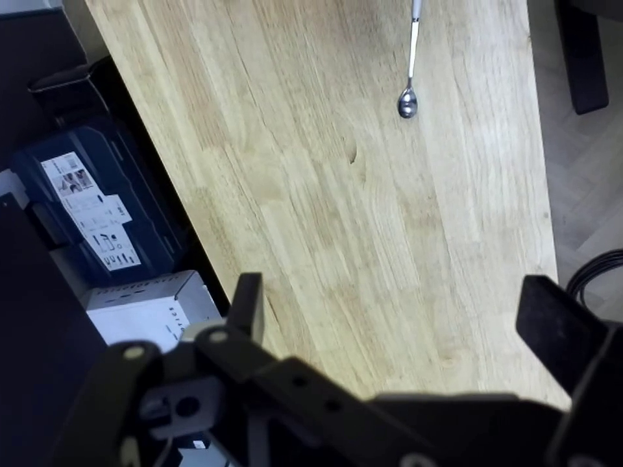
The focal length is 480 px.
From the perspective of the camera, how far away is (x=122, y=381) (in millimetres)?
97

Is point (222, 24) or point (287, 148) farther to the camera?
point (287, 148)

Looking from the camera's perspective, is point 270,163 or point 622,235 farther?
point 622,235

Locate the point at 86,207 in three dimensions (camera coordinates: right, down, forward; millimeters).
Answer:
(-501, -59, 1055)

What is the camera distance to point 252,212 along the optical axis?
0.73 meters

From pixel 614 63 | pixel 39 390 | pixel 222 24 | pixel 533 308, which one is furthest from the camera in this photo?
pixel 614 63

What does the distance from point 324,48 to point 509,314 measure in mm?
474

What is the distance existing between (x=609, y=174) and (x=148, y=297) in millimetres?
1214

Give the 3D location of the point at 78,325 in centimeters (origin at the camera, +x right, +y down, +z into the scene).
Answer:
(-53.7, 21.4, 109.2)

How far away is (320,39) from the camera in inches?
23.14

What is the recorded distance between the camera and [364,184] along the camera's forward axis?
0.67 m

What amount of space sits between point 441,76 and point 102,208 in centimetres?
78.7

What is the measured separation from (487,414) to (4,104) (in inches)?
48.56

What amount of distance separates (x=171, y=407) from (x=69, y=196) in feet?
3.51

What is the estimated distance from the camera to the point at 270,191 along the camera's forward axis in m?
0.70

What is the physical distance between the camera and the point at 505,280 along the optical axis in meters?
0.70

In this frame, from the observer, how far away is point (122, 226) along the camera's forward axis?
1064 mm

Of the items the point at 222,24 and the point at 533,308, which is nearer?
the point at 533,308

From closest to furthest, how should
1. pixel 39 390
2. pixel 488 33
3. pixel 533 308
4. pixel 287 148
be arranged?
pixel 533 308
pixel 488 33
pixel 287 148
pixel 39 390

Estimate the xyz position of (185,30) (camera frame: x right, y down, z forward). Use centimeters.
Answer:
(-16.3, -26.1, 61.3)

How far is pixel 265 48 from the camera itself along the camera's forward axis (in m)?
0.61

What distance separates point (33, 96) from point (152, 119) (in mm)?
631

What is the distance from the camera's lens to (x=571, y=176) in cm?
129.3
